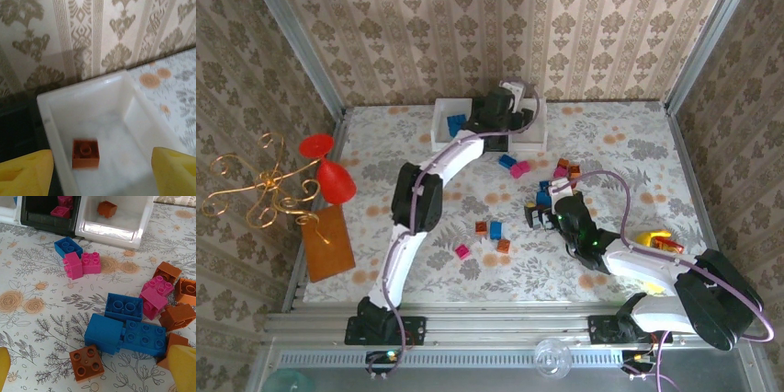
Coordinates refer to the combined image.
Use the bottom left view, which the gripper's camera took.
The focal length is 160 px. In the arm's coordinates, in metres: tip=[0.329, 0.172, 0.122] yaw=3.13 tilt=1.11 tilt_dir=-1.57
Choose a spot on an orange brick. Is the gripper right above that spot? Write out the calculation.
Orange brick: at (86, 362)
Going straight down, the gripper lands at: (91, 384)
Error right in the picture ≈ -0.004 m
Error up in the picture ≈ 0.019 m
Picture right, in the arm's axes = (cos(yaw), sin(yaw)) = (cos(3.13), sin(3.13)) = (-1.000, 0.012)
Picture up, in the arm's axes = (-sin(yaw), cos(yaw)) = (-0.012, -1.000)
Move = error right × picture right + error up × picture up = -0.004 × (-1.000, 0.012) + 0.019 × (-0.012, -1.000) = (0.004, -0.019) m
New position = tip + move = (0.329, 0.172) + (0.004, -0.019) = (0.333, 0.153) m
Distance to move = √(0.004² + (-0.019)²) = 0.019 m
Lined up (within 0.02 m)? 0.019 < 0.02, so yes
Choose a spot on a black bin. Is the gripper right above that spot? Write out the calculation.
Black bin: at (47, 226)
Going straight down, the gripper lands at: (91, 384)
Error right in the picture ≈ -0.078 m
Error up in the picture ≈ 0.271 m
Picture right, in the arm's axes = (cos(yaw), sin(yaw)) = (cos(3.13), sin(3.13)) = (-1.000, 0.012)
Picture up, in the arm's axes = (-sin(yaw), cos(yaw)) = (-0.012, -1.000)
Move = error right × picture right + error up × picture up = -0.078 × (-1.000, 0.012) + 0.271 × (-0.012, -1.000) = (0.075, -0.272) m
New position = tip + move = (0.329, 0.172) + (0.075, -0.272) = (0.404, -0.100) m
Distance to move = √(0.075² + (-0.272)²) = 0.282 m
Lined up (within 0.02 m)? 0.282 ≥ 0.02, so no
